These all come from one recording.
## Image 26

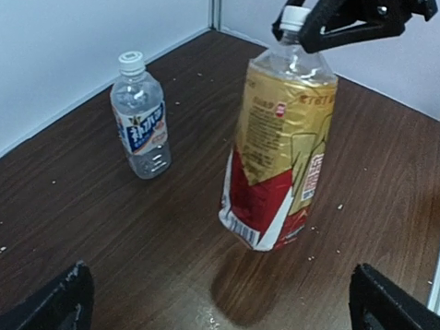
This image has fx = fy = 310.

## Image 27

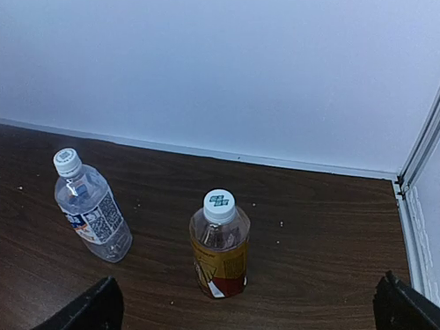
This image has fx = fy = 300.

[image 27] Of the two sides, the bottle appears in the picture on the left.
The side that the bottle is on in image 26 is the left.
